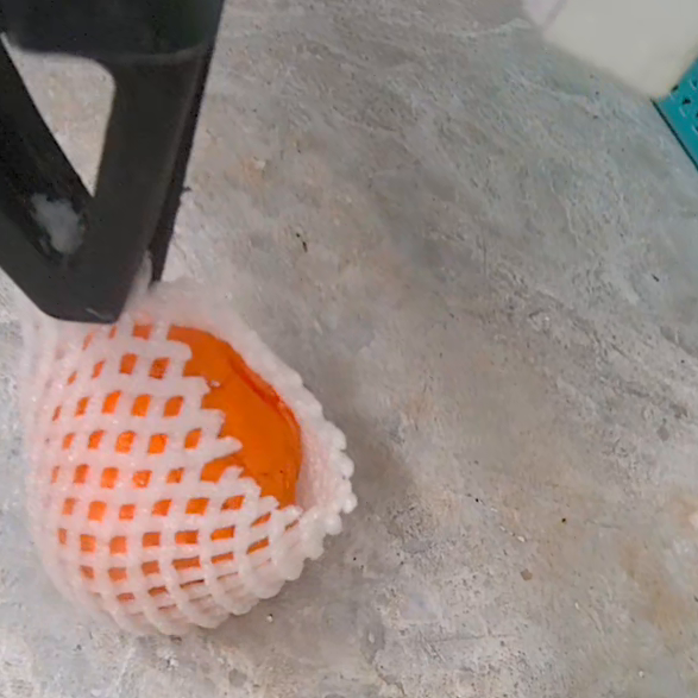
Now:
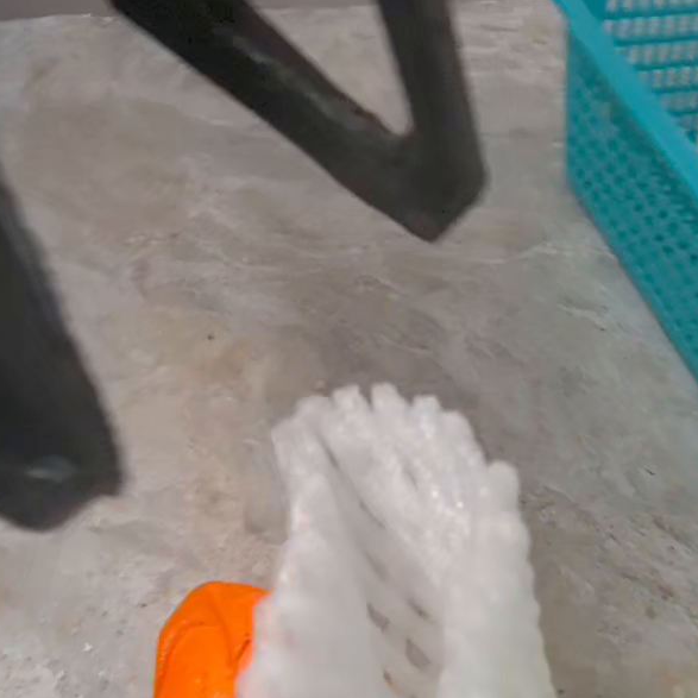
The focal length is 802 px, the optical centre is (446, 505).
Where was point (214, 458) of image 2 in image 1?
hidden
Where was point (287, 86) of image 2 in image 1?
moved
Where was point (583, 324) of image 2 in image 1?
[572, 110]
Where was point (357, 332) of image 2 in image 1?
[303, 106]
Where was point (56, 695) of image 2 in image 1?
out of view
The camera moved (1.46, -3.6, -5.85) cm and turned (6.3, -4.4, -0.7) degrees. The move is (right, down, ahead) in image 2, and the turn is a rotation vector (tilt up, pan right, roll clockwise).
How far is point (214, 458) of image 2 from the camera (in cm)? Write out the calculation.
In image 1: hidden, so can't triangulate
Depth ≈ 36.6 cm
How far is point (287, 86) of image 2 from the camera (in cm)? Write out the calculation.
In image 1: it moved, so can't triangulate
Depth ≈ 14.3 cm
